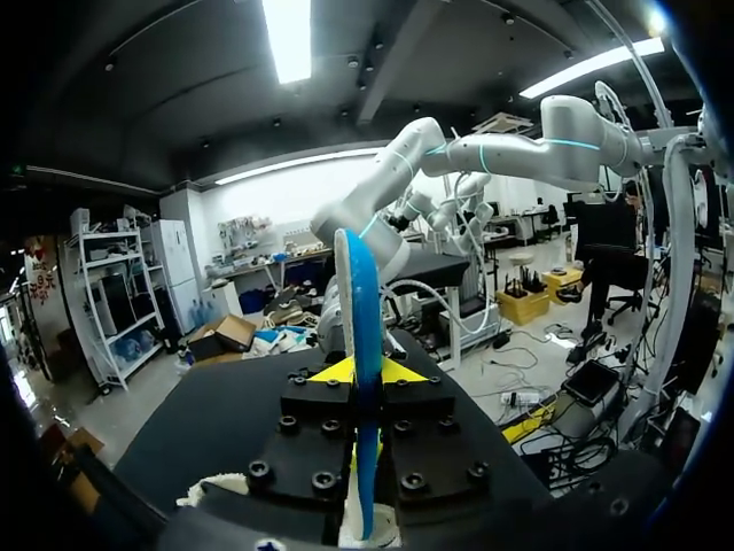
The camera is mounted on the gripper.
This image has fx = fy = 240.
Is it the case that the point at (x=521, y=398) is closer to the camera than the insole seen at (x=364, y=334)?
No.
The point at (x=291, y=209): how much farther than the point at (x=545, y=173)? Use meters.
4.15 m, approximately.
Distance of the point at (x=282, y=315) from the lens? Use meters.
Depth: 1.26 m.
For this image, determine the depth of the point at (x=520, y=278). Use meters.
Approximately 2.17 m.
How much distance separates the camera from the point at (x=564, y=258)? Use meters.
Approximately 3.22 m.
How long would a straight line from the point at (x=564, y=258) to the insole seen at (x=364, y=334) be? Use meters.
Roughly 4.63 m.
depth of the point at (x=291, y=88)
Use meters.
Somewhere near 2.67 m.
